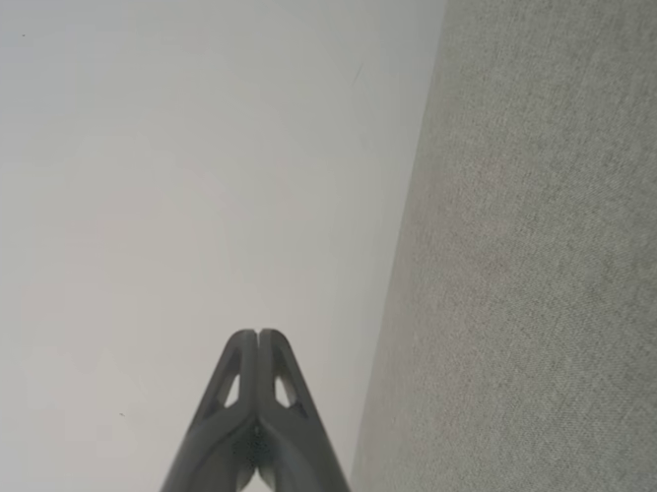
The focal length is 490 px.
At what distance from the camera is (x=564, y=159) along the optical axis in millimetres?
203

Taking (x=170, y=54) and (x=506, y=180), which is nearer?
(x=506, y=180)

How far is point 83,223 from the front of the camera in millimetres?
494

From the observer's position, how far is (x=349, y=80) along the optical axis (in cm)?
51.3

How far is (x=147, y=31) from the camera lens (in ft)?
1.47

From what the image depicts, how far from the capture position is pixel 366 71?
516mm

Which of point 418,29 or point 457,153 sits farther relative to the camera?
point 418,29

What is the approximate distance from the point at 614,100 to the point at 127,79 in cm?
42.2

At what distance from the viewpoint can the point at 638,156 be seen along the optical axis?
0.17 meters

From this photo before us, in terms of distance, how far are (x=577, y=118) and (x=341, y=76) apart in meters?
0.35

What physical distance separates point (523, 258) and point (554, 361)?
4.7 cm

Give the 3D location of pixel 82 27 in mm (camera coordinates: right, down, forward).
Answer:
(-233, -210, 434)

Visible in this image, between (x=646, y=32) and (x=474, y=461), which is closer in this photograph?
(x=646, y=32)

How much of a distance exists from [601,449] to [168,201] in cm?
44.0

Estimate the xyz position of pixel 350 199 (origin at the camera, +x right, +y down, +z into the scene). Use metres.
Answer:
(0.022, -0.051, 0.557)

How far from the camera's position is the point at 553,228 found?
0.690 ft

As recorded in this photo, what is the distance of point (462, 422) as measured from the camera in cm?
28.3

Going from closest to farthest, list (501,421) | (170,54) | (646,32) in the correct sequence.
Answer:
(646,32) < (501,421) < (170,54)

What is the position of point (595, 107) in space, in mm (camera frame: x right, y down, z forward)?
(94, -49, 188)

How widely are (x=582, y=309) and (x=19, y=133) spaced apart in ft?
1.62

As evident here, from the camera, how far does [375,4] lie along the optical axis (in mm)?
496

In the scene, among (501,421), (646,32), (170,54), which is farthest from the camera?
(170,54)

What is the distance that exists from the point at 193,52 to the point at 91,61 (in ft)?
0.33
